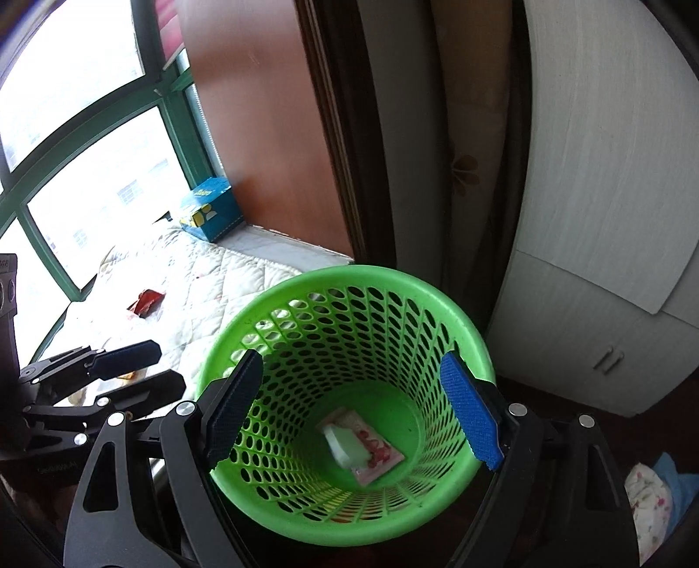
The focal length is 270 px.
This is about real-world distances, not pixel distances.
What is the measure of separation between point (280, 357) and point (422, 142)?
17.34 inches

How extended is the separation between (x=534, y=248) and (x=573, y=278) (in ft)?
0.342

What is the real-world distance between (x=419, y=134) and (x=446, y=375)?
1.469 feet

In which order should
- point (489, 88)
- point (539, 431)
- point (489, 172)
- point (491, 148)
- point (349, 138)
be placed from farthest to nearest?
point (489, 172), point (491, 148), point (489, 88), point (349, 138), point (539, 431)

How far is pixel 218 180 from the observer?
1.985 ft

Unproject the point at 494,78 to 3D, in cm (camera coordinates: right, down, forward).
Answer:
(25.3, -36.1, 32.3)

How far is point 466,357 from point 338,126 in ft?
0.892

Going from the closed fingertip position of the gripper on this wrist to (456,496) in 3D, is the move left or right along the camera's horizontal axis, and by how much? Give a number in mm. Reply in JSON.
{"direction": "right", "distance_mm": 70}

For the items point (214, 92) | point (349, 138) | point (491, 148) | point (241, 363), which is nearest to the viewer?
point (241, 363)

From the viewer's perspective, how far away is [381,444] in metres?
0.344

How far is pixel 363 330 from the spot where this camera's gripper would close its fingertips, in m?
0.222

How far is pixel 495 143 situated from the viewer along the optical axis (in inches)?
16.61

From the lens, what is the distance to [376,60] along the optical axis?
0.264m

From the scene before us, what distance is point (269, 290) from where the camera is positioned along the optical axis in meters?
0.294

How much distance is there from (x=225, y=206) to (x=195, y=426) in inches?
21.94

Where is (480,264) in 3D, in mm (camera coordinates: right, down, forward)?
(344, -47, 664)

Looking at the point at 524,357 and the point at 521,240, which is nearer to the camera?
the point at 521,240

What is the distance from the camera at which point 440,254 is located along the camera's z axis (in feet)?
2.392

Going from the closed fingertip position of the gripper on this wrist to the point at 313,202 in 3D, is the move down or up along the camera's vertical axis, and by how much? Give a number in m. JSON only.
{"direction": "up", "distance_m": 0.149}

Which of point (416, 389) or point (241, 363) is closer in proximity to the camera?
point (241, 363)

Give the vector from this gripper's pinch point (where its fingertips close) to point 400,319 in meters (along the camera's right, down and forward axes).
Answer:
(0.055, 0.006, 0.177)

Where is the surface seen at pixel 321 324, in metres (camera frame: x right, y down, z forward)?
(-0.038, 0.053, 0.338)

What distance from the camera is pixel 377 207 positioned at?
1.223ft

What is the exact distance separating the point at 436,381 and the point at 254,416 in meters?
0.218

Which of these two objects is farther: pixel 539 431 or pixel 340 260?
pixel 340 260

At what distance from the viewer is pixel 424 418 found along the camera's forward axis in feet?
1.152

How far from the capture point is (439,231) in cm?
67.1
